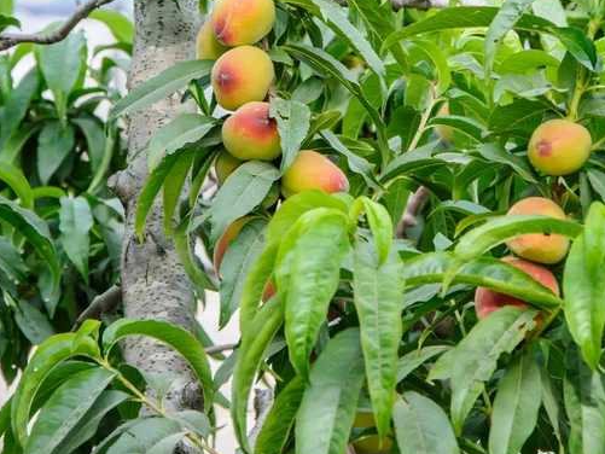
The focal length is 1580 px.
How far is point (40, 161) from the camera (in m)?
2.138
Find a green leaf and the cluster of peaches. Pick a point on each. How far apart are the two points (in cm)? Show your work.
Green leaf: at (379, 325), depth ≈ 104.9 cm
Cluster of peaches: at (250, 28), depth ≈ 127.8 cm
Gap across the image ≈ 23.3 cm
Depth gap = 127.8 - 104.9 = 22.9 cm
Straight-line distance = √(gap across the image² + depth gap²) = √(23.3² + 22.9²) = 32.7 cm
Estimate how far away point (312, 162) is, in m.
1.262
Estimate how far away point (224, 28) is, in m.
1.276
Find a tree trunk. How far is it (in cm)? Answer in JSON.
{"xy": [157, 254], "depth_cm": 146.7}
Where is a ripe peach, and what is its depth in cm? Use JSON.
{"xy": [504, 300], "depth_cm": 117.4}
